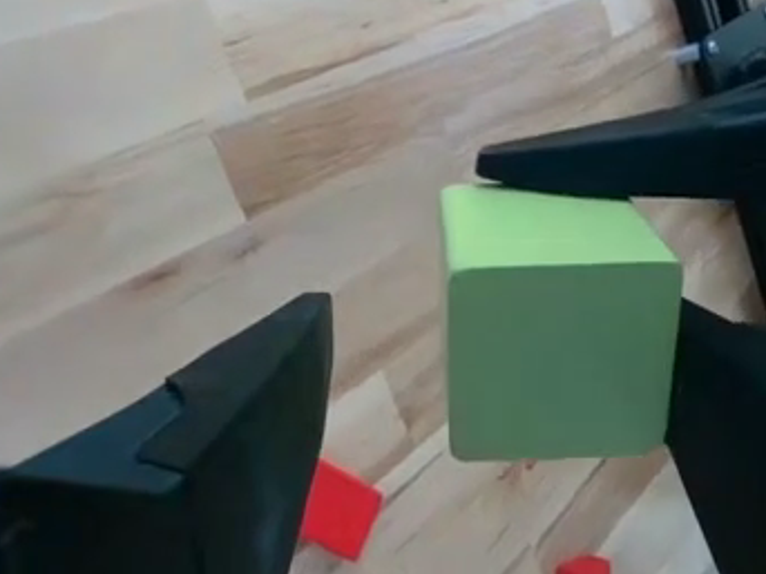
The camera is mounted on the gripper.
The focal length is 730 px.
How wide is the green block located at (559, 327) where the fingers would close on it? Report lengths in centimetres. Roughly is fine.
3 centimetres

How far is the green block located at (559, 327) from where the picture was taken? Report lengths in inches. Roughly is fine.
Close to 4 inches.

